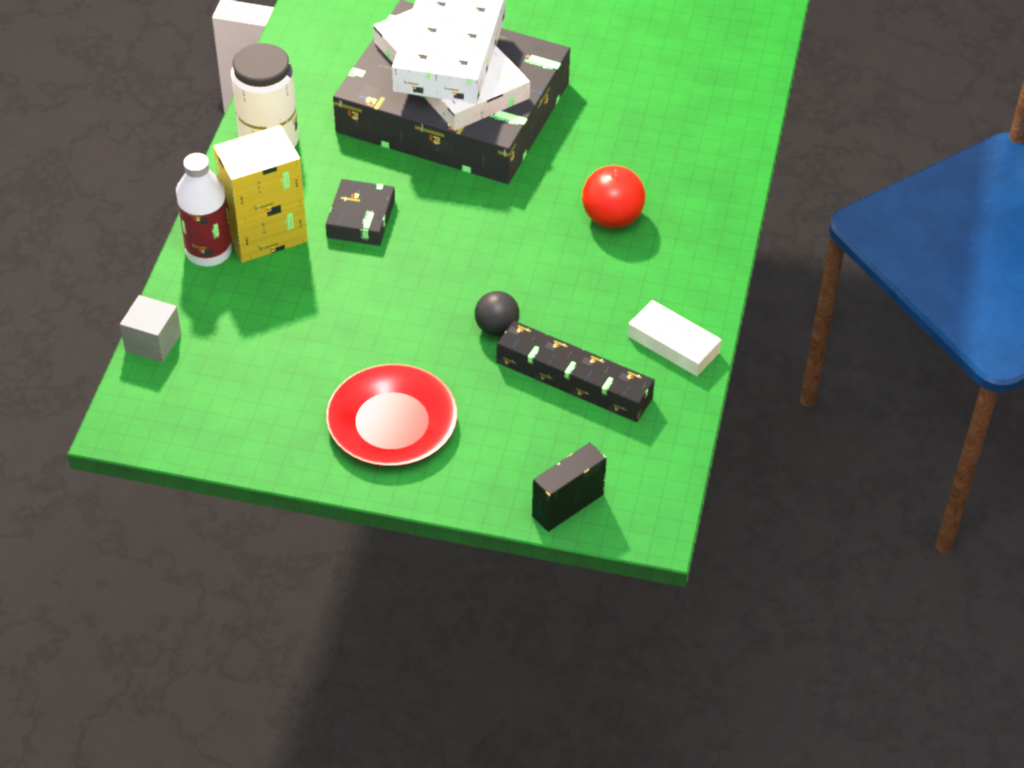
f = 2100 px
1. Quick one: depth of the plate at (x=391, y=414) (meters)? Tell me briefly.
It's 2.55 m away.
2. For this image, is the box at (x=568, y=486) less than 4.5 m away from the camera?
yes
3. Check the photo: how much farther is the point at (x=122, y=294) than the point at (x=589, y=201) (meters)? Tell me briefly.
I'd say 1.22 m.
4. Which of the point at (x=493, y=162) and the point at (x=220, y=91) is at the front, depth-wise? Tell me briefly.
The point at (x=493, y=162) is nearer.
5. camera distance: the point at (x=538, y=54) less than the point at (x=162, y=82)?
yes
